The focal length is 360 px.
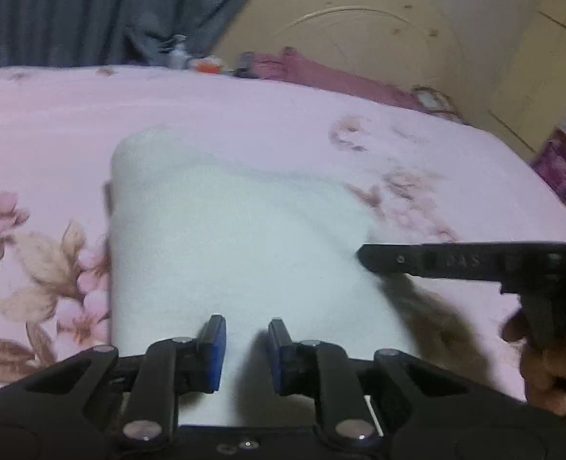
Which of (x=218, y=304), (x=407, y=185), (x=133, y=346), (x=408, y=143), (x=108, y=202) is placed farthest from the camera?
(x=408, y=143)

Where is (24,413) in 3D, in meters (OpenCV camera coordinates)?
(-0.051, 0.037, 0.051)

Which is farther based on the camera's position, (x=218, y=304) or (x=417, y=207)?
(x=417, y=207)

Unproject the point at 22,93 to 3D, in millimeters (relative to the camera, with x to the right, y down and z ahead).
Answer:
(-249, -138, 262)

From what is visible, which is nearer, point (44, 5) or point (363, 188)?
point (363, 188)

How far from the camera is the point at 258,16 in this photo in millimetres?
1348

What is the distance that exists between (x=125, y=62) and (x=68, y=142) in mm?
1213

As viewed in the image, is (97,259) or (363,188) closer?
(97,259)

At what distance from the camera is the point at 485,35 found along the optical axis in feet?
5.94

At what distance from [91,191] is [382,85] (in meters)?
1.91

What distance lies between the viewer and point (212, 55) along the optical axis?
4.545 ft

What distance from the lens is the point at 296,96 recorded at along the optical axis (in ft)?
1.52

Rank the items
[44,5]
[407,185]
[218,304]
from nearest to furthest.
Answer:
[218,304] < [407,185] < [44,5]

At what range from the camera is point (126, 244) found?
6.68 inches

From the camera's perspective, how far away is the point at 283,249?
0.645 ft

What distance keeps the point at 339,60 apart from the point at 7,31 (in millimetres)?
1512

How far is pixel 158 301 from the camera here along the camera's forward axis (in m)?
0.15

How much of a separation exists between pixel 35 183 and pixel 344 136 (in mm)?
351

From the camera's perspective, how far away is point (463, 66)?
6.361ft

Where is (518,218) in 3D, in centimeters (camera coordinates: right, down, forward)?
(38.2, -2.1, 48.8)

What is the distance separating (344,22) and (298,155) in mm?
1499

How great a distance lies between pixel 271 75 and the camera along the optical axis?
1431 mm

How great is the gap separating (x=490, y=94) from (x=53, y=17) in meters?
2.71
